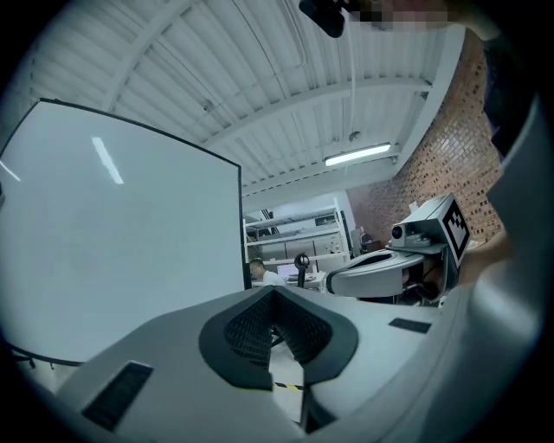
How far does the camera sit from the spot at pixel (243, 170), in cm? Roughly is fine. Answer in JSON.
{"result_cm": 268}
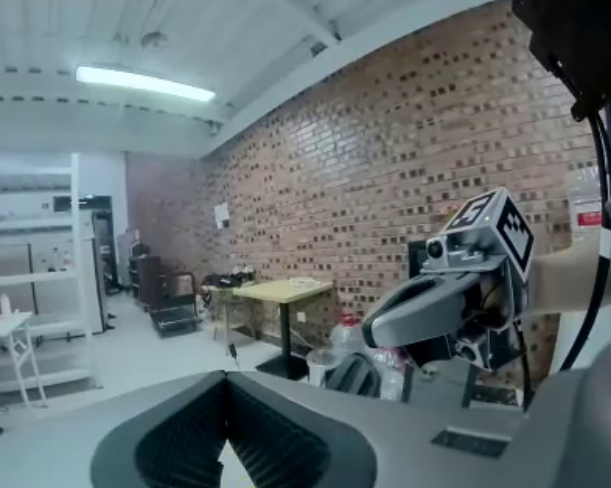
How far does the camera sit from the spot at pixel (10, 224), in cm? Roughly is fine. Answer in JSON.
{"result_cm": 80}
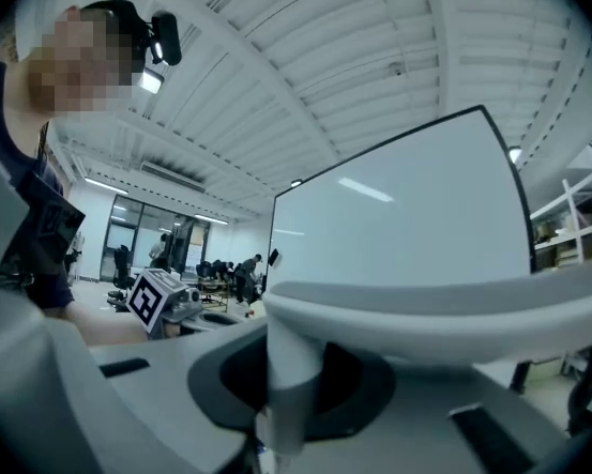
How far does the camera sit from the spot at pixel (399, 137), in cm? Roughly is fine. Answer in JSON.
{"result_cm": 49}
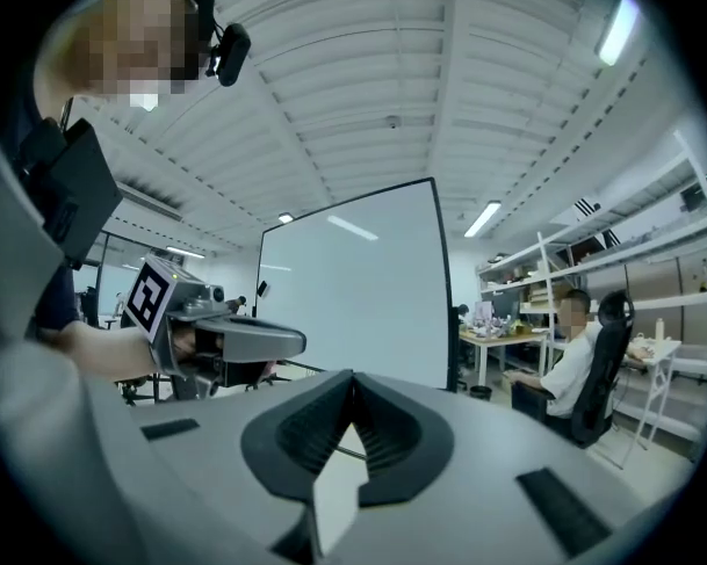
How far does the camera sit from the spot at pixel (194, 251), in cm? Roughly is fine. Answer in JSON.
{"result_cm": 387}
